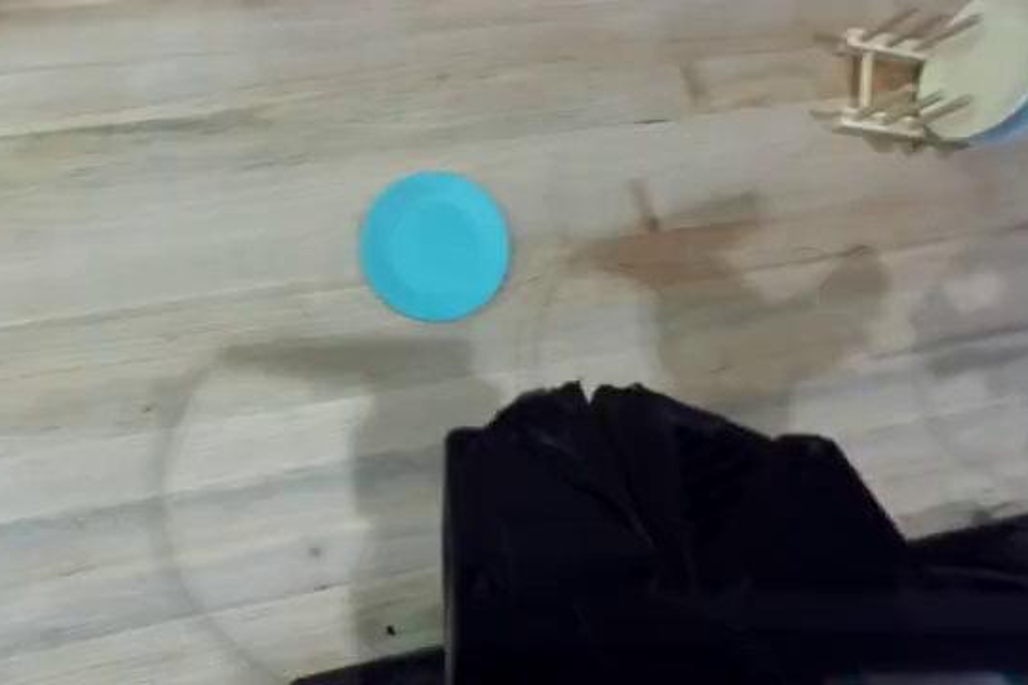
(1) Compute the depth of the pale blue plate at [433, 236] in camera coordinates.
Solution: 53.8cm.
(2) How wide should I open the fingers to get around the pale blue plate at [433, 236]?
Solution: 11.5cm.
